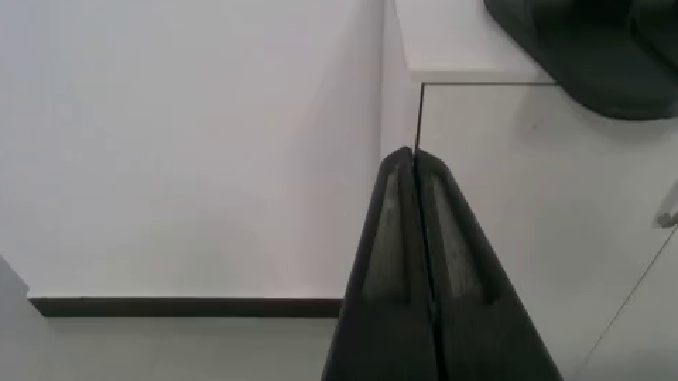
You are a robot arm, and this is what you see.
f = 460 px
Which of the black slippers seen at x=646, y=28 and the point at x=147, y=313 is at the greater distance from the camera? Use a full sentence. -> In this photo, of the black slippers seen at x=646, y=28 and the point at x=147, y=313, the more distant one is the point at x=147, y=313.
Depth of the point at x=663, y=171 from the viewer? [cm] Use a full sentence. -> The camera sees the point at x=663, y=171 at a depth of 21.4 cm.
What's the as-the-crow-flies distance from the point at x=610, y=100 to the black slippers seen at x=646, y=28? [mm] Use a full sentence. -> Between the point at x=610, y=100 and the black slippers seen at x=646, y=28, the distance is 66 mm.
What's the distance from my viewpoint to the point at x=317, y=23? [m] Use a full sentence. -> From the lens, the point at x=317, y=23 is about 0.325 m away.
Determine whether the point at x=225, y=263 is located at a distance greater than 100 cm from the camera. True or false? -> False
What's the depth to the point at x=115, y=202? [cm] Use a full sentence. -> The depth of the point at x=115, y=202 is 47.4 cm.
